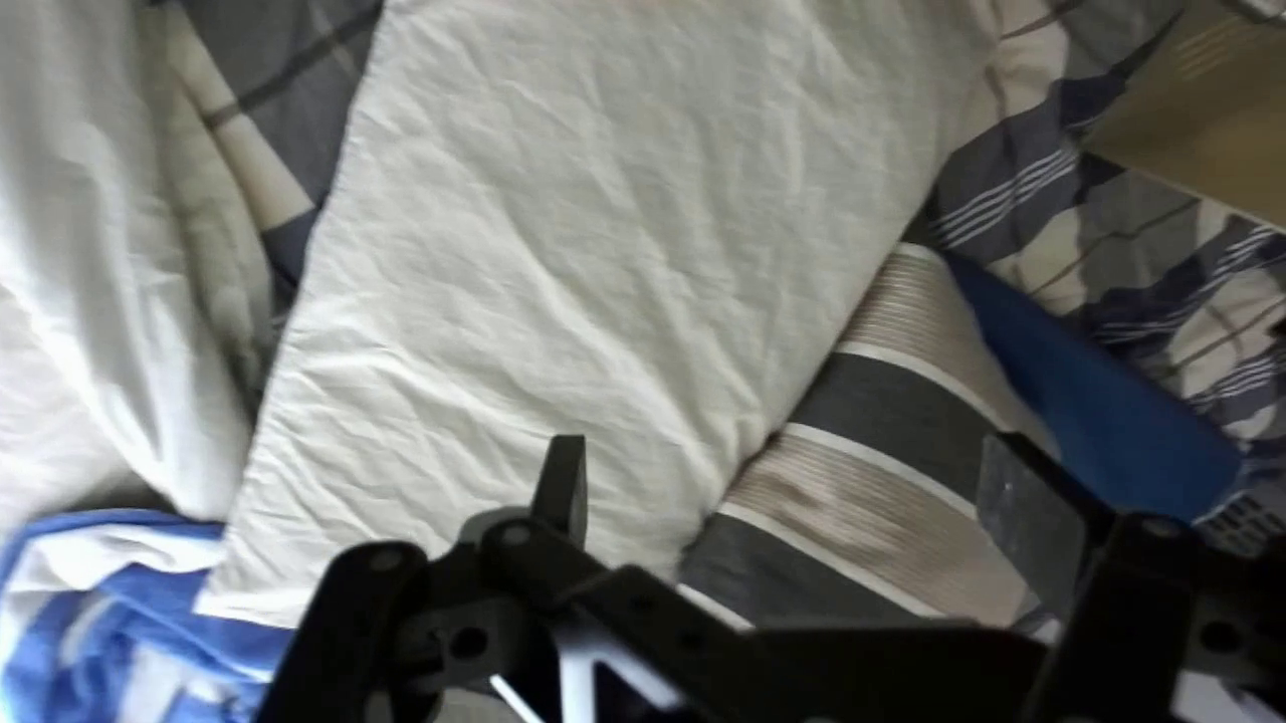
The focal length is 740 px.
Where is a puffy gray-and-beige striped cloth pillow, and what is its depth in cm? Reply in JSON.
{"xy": [846, 538], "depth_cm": 56.0}
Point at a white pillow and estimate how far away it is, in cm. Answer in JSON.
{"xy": [631, 187], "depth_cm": 49.2}
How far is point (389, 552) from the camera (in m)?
0.106
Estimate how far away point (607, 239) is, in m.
0.500
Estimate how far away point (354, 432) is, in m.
0.525
